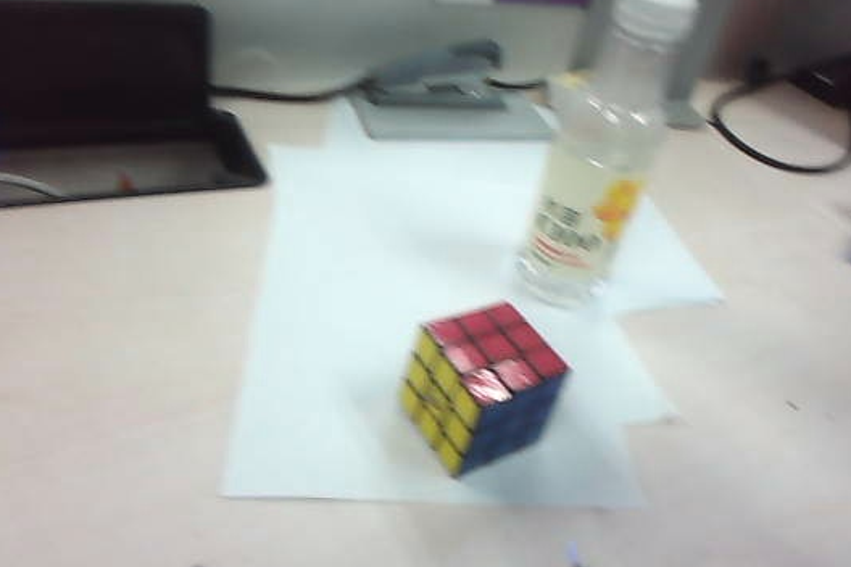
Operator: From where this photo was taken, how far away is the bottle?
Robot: The bottle is at a depth of 16.6 inches.
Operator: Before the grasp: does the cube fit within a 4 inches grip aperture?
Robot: yes
